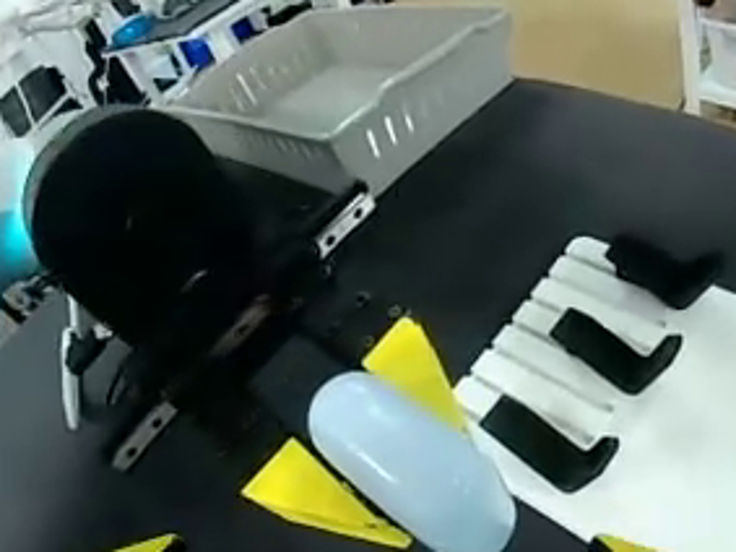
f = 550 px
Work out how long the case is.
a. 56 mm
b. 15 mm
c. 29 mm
a
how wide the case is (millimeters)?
23 mm.
